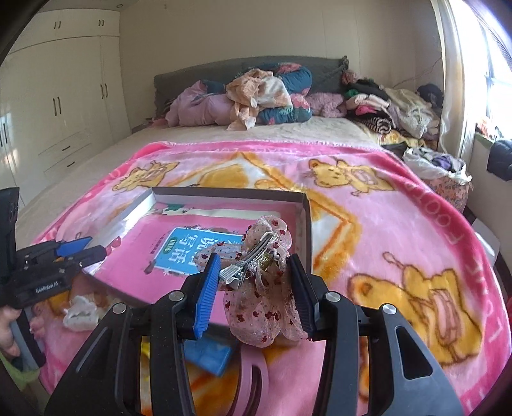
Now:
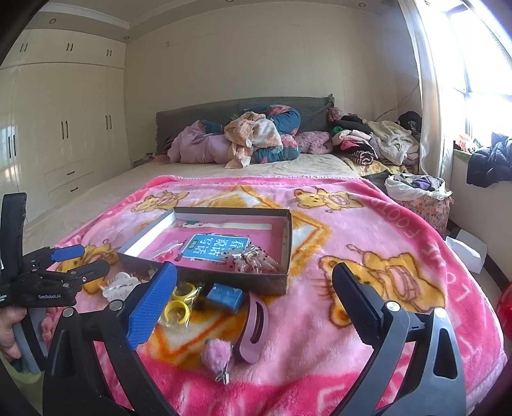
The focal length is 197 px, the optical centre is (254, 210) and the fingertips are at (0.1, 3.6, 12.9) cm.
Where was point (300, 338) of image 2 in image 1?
[310, 415]
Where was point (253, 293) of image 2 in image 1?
[249, 349]
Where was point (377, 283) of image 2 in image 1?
[421, 325]
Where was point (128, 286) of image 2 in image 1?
[86, 316]
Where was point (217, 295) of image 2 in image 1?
[192, 352]
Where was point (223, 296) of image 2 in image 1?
[202, 355]
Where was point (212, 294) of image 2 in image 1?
[185, 348]
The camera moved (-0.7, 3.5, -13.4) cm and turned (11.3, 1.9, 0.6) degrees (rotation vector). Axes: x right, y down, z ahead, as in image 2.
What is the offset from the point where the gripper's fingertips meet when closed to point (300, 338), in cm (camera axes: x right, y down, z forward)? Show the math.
Match in image 1: (310, 415)
Lens distortion: too large to triangulate
Depth by eye: about 18.8 cm
Right of the camera: about 5.3 cm
Down from the camera: about 14.9 cm
Offset = (right, down, depth) - fingertips = (5.3, 14.9, 18.8) - (0.1, 3.6, 12.9) = (5.2, 11.3, 5.9) cm
Between the fingers? no
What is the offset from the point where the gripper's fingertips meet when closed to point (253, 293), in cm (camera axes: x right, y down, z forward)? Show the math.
Match in image 1: (249, 349)
Lens distortion: too large to triangulate
Depth by eye: about 24.5 cm
Right of the camera: about 0.0 cm
Down from the camera: about 11.1 cm
Offset = (right, down, depth) - fingertips = (0.0, 11.1, 24.5) - (0.1, 3.6, 12.9) = (-0.1, 7.5, 11.6) cm
Between the fingers? no
